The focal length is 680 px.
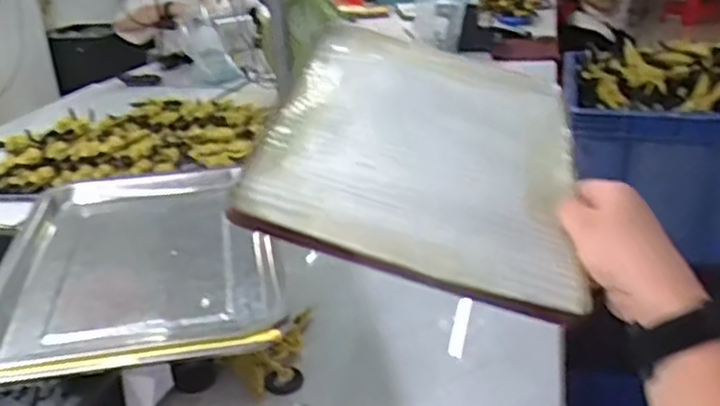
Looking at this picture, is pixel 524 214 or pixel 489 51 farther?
pixel 489 51

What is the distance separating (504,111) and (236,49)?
1319mm

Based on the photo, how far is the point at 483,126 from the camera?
0.549 m

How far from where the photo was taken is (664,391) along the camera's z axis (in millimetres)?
397

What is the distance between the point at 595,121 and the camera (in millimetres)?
941

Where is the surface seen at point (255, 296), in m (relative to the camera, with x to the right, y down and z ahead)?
(-0.095, 0.085, 0.612)

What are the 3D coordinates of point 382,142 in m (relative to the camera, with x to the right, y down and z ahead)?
(0.017, -0.046, 0.516)

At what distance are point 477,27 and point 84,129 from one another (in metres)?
1.177

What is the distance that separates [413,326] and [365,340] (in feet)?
0.179

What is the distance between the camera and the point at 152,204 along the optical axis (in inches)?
31.69

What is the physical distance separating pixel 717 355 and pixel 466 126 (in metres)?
0.251

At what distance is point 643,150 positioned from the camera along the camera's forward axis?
959 mm

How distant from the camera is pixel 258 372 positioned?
0.670 metres

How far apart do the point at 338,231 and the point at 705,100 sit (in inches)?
31.55

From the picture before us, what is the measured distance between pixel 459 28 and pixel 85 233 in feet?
4.542

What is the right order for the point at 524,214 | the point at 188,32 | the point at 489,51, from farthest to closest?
the point at 489,51
the point at 188,32
the point at 524,214

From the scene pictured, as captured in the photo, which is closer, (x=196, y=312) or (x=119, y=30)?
(x=196, y=312)

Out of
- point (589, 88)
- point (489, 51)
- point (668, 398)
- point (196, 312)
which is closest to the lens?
point (668, 398)

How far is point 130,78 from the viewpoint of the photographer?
1.794 metres

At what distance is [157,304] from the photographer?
2.006ft

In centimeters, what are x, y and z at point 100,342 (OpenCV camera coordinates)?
(-22.0, 11.8, 57.3)

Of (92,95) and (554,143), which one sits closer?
(554,143)

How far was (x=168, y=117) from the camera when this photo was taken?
4.240ft
